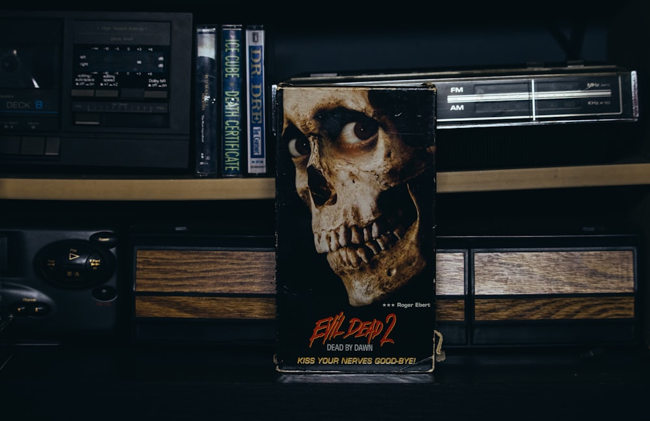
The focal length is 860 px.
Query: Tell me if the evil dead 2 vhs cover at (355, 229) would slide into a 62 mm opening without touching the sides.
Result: no
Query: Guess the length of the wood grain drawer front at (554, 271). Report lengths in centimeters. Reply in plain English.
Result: The span of the wood grain drawer front at (554, 271) along its longest direction is 11.3 cm.
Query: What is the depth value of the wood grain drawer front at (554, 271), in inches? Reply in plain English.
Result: The depth of the wood grain drawer front at (554, 271) is 24.0 in.
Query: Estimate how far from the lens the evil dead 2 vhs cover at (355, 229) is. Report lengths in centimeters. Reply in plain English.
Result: Relative to the camera, the evil dead 2 vhs cover at (355, 229) sits at a depth of 58.6 cm.
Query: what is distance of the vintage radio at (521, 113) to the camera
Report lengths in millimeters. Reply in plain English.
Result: The camera sees the vintage radio at (521, 113) at a depth of 602 mm.
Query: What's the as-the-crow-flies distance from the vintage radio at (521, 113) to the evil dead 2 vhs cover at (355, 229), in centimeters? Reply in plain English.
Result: Measured point to point, the vintage radio at (521, 113) and the evil dead 2 vhs cover at (355, 229) are 14.3 cm apart.
